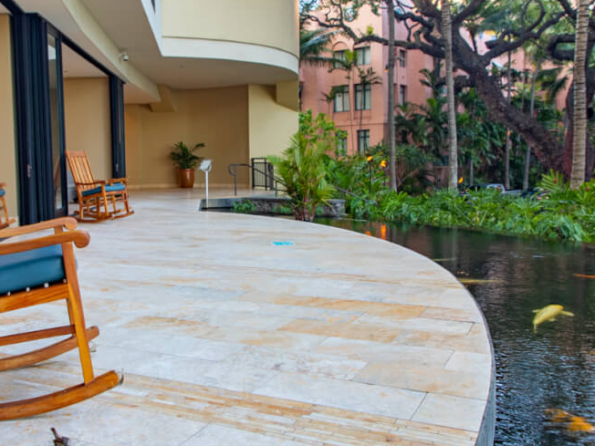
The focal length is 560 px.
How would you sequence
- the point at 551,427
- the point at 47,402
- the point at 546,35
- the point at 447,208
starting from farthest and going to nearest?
the point at 546,35
the point at 447,208
the point at 551,427
the point at 47,402

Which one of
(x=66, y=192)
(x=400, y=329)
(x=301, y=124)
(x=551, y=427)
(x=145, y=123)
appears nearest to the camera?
(x=551, y=427)

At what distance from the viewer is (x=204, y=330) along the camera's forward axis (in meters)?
2.46

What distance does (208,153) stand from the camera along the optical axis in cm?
1607

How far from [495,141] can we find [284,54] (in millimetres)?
13944

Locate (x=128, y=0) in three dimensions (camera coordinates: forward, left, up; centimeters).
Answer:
(696, 218, 287)

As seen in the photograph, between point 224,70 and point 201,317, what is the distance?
36.1 feet

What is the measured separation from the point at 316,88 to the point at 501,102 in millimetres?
9759

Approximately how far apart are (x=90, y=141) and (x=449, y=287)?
365 inches

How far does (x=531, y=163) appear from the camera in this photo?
25837 mm

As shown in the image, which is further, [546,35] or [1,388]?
[546,35]

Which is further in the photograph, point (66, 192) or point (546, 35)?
point (546, 35)

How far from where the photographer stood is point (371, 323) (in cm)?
262

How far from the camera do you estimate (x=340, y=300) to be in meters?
3.05

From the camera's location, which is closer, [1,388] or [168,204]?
[1,388]

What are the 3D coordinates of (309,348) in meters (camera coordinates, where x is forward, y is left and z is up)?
(2.26, -0.04, -0.49)

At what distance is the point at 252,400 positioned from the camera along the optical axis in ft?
5.73

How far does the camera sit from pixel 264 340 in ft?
7.70

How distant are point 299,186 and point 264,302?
5.49 m

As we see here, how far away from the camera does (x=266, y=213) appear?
10375 millimetres

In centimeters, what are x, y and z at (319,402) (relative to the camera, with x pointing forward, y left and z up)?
(175, -6, -54)

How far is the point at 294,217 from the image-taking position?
9067mm

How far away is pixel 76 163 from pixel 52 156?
574 mm
